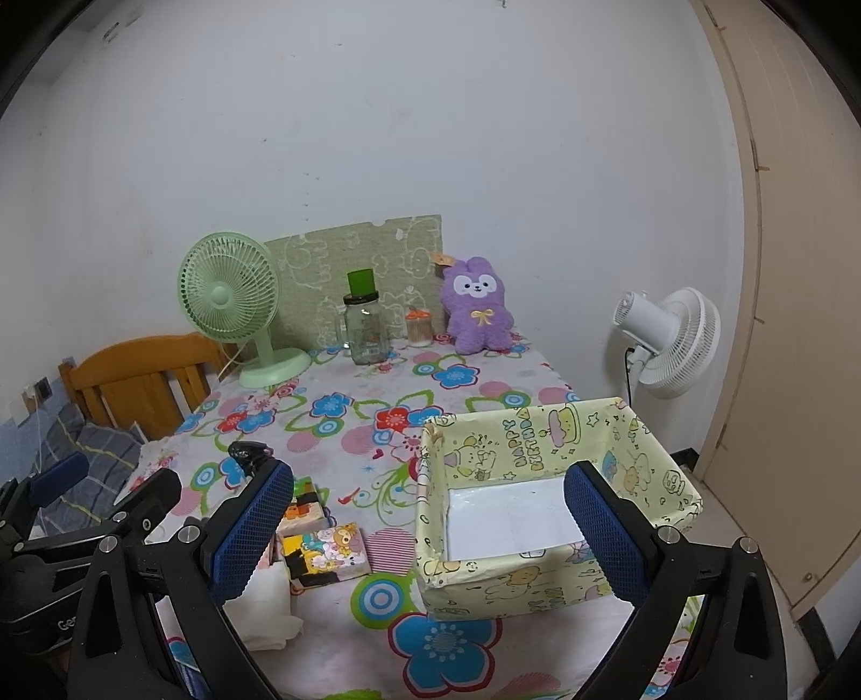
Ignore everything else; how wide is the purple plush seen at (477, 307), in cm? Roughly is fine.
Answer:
13 cm
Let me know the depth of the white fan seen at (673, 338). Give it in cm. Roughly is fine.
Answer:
63 cm
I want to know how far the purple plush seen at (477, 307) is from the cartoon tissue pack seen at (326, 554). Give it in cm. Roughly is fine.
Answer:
54 cm
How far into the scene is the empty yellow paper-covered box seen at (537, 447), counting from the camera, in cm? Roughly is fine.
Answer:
30 cm
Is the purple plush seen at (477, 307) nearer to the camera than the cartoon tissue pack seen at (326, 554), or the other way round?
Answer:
the cartoon tissue pack
